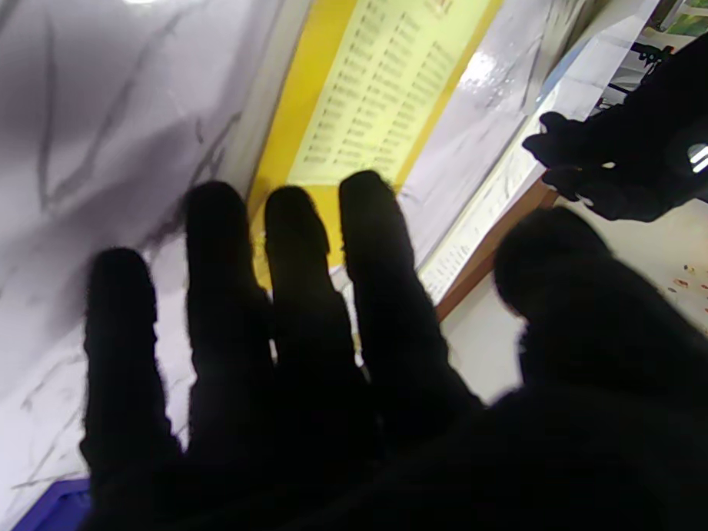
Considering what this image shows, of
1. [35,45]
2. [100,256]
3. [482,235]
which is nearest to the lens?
[35,45]

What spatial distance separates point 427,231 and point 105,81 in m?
0.290

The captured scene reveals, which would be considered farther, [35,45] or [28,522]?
[28,522]

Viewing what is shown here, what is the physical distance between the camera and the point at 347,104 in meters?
0.166

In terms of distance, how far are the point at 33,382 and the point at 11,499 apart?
0.197 ft

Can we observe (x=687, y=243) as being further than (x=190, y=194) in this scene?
Yes

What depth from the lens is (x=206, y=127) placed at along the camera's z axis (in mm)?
115

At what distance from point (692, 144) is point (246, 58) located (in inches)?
10.45

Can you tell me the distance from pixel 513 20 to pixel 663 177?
12.8 cm

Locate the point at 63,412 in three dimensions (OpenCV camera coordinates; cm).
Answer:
(-9.9, 5.0, 12.9)

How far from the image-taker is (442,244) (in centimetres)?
41.5

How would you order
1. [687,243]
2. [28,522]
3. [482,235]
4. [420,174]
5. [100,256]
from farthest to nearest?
[687,243] → [482,235] → [420,174] → [28,522] → [100,256]

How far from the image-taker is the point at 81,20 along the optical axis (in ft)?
0.244

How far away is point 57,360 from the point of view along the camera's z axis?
0.115m

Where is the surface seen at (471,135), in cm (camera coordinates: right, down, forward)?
(7.9, -8.9, 30.3)

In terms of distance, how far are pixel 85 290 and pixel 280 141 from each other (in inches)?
3.14

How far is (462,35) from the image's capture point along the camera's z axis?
208 mm

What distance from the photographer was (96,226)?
10.2cm

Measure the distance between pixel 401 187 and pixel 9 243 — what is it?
20.5 cm

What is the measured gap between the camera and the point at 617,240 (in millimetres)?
902

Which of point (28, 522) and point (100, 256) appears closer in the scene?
point (100, 256)

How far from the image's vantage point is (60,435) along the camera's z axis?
135 mm

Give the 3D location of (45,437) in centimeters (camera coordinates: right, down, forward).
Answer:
(-10.6, 5.9, 12.9)
